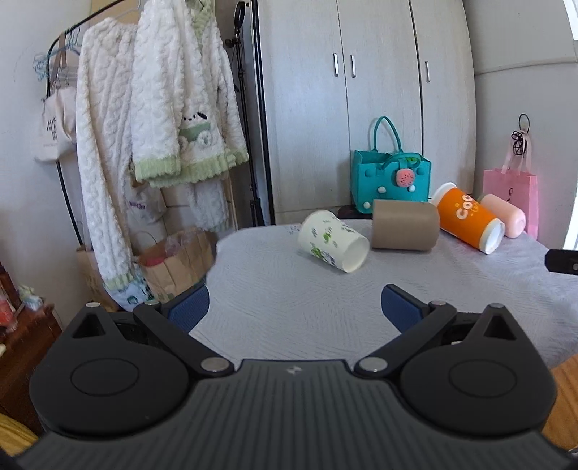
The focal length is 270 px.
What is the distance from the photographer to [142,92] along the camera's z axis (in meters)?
0.53

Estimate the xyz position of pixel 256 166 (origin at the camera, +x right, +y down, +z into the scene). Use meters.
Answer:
(-0.170, -0.268, 1.267)

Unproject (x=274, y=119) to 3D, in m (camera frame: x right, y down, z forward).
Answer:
(-0.069, -0.396, 0.986)

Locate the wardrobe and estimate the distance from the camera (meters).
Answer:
(361, 90), 0.966 meters

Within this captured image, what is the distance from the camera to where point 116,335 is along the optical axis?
0.209ft

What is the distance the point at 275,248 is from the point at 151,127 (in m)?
0.42

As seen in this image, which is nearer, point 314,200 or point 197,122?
point 197,122

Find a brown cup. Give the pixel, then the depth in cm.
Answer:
(405,226), 36.5 cm

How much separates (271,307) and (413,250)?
0.24m

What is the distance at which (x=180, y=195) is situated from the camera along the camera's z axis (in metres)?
1.19

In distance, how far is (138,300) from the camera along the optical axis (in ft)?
3.20

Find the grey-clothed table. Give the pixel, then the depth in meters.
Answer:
(289, 300), 0.306 meters

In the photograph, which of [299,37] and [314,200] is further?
[314,200]

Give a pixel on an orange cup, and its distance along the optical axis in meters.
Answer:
(468, 222), 0.368 meters

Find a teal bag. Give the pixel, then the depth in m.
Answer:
(392, 181), 0.902 m

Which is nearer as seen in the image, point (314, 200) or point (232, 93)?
point (232, 93)

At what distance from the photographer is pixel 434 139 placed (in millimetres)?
1058

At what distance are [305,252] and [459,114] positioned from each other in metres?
1.13

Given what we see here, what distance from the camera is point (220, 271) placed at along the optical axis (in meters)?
0.37

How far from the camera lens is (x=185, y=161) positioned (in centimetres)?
68.8

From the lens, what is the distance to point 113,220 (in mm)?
695

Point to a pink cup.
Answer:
[504, 216]

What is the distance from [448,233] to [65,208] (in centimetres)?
143.7
